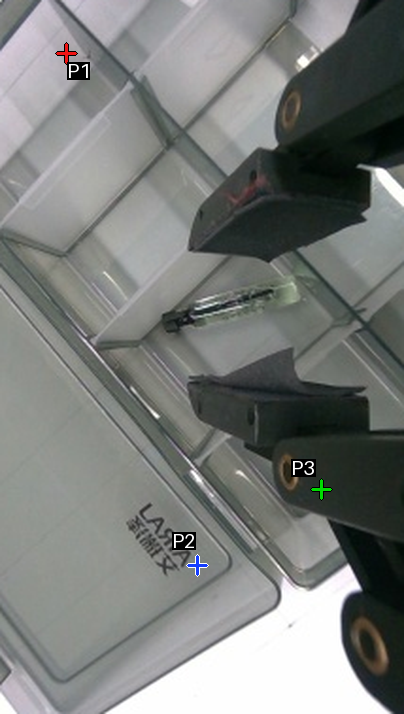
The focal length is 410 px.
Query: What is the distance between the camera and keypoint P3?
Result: 2.4 inches.
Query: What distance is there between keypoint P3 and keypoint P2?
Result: 4.1 inches.
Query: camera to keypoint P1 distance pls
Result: 6.6 inches.
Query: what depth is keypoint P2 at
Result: 5.8 inches.
